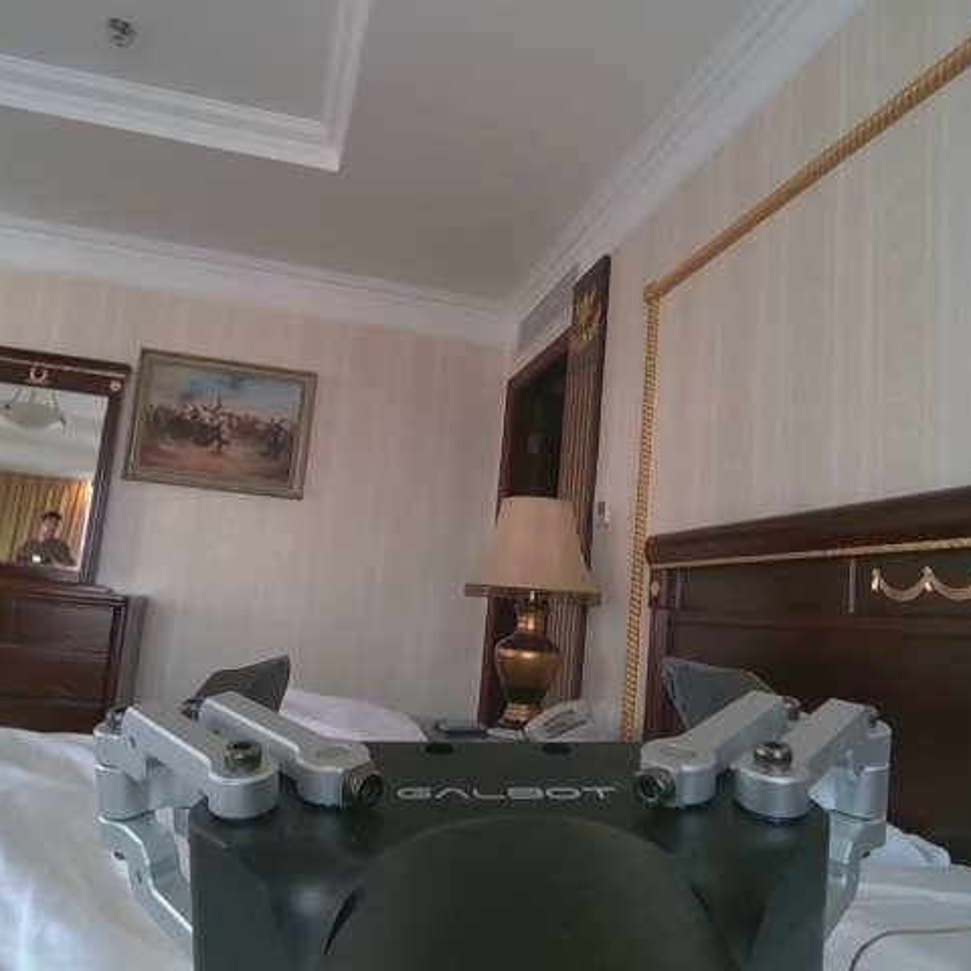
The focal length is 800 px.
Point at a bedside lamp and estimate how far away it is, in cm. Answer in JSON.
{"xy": [533, 561], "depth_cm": 242.4}
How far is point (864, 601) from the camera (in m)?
1.354
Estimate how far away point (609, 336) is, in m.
2.754
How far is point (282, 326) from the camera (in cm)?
373.4
